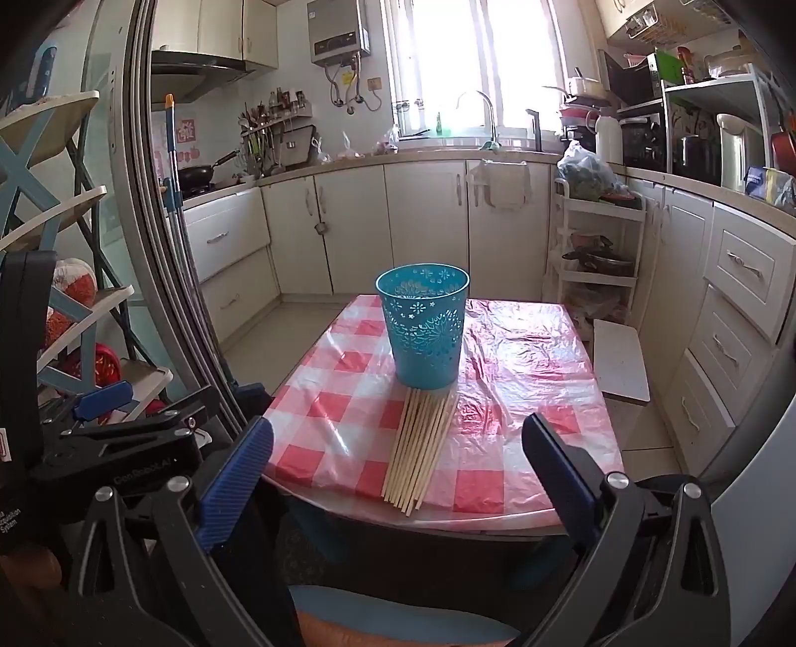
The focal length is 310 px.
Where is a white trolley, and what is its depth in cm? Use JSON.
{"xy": [592, 249], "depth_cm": 101.9}
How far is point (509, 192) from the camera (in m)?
1.049
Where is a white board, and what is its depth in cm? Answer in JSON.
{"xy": [622, 359], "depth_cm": 68.3}
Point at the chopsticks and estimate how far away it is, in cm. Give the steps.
Pixel: (421, 451)
Edges: (394, 440), (441, 452)
Size in pixels = √((441 − 394)² + (452 − 440)²) = 49 px
Actual size ≈ 6.1 cm
Depth = focal length × actual size / size in pixels = 310 × 6.1 / 49 = 38.6 cm
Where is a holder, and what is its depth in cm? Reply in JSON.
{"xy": [424, 331], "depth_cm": 39.2}
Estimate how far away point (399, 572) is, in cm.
55.4
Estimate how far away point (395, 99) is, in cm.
148.3
